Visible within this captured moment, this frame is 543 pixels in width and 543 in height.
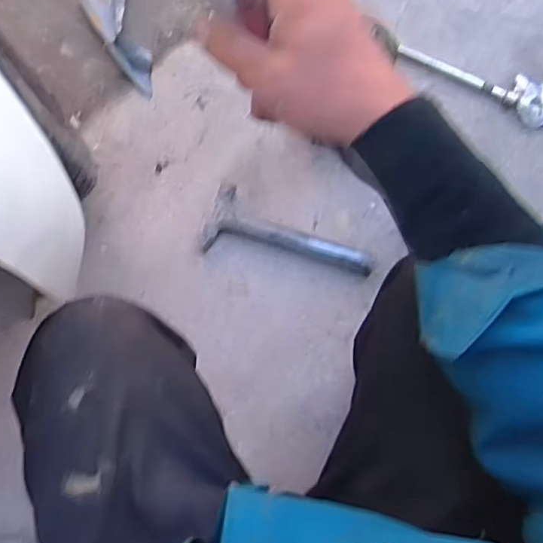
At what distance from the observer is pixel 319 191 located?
962 millimetres

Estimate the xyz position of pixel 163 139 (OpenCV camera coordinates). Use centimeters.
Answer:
(-19.6, -24.2, 99.9)

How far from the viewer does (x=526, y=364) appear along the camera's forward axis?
29.8 centimetres

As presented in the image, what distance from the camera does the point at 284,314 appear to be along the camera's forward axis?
91.8 cm

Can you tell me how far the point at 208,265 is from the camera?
0.940 metres

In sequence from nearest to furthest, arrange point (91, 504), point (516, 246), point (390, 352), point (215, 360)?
point (516, 246) → point (390, 352) → point (91, 504) → point (215, 360)

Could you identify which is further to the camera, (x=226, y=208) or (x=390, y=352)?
(x=226, y=208)

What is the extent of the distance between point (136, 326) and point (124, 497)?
0.155m

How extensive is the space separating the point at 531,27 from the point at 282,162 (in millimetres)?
537

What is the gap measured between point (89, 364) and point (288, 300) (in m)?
0.445

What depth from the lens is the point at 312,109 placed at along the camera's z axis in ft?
1.072

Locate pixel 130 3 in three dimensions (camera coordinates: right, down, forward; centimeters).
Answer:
(-26.2, -50.2, 100.8)

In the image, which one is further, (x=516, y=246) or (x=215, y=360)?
(x=215, y=360)

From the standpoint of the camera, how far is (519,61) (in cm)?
99.5

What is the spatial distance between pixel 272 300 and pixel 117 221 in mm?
305

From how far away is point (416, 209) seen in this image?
13.07 inches

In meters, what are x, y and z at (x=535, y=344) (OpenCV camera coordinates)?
(0.139, 0.037, 0.296)

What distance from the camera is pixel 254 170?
975mm

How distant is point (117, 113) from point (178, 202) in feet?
0.704

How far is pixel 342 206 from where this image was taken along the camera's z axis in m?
0.946

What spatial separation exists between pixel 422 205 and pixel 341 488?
0.264 m

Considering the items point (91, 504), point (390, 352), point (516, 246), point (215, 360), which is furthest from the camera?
point (215, 360)

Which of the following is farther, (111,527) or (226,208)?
(226,208)
